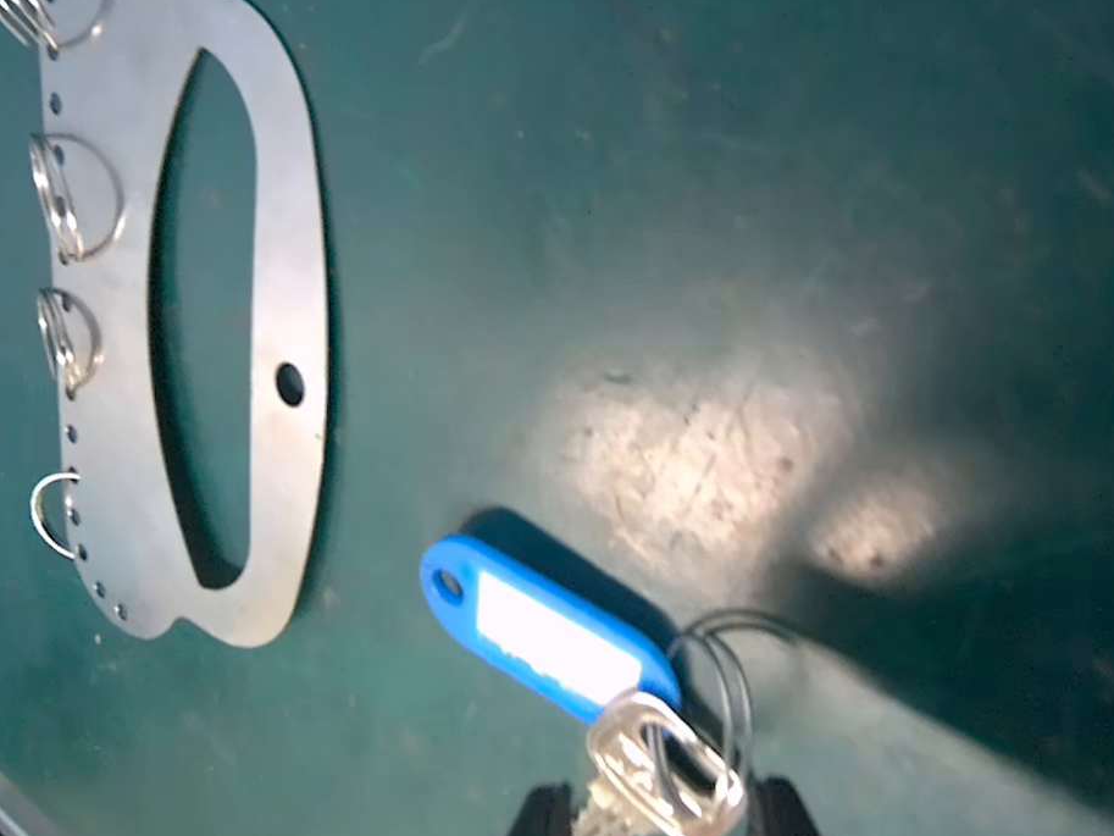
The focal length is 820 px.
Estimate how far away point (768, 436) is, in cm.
10.8
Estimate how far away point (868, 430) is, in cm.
10.1
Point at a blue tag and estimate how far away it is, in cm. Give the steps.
Position in the image: (500, 609)
Edges: (423, 557), (631, 689)
Apparent size = sqrt((631 - 423)^2 + (689 - 557)^2) = 246 px
Real size ≈ 4.1 cm
Distance = focal length * real size / apparent size = 820 * 4.1 / 246 = 13.7 cm
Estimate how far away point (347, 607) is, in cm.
16.2
